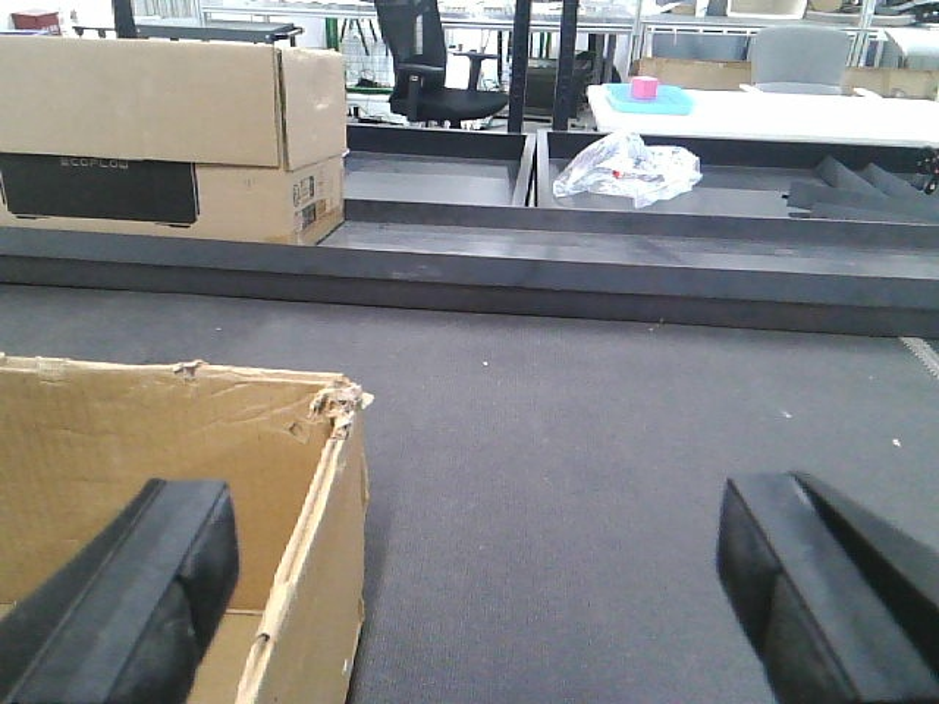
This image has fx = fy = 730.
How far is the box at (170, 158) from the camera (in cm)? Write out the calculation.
True size ≈ 22.1 cm
Edges: (168, 234), (174, 42)
Apparent size = √((174 - 168)² + (234 - 42)²) = 192 px
Distance from the camera = focal length × true size / apparent size = 730 × 22.1 / 192 = 84.0 cm
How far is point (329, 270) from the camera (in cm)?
87.3
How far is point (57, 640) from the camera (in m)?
0.072
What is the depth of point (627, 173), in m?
1.537
